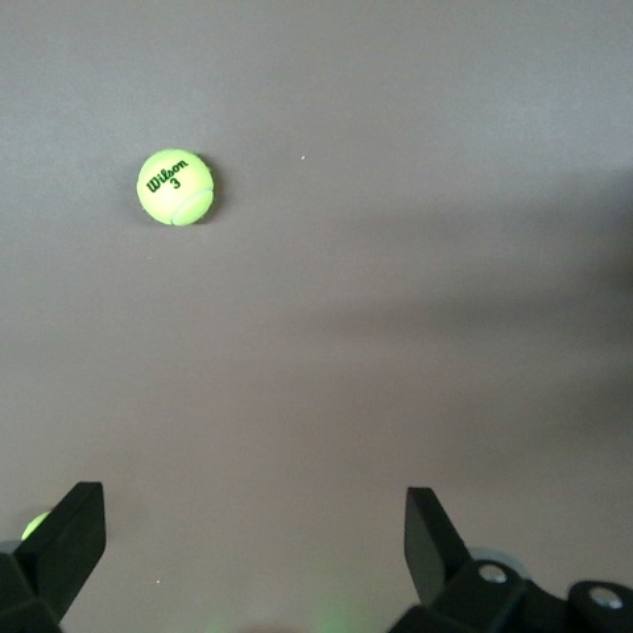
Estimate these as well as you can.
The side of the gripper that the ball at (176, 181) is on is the left.
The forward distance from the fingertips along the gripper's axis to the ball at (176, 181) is 0.297 metres.
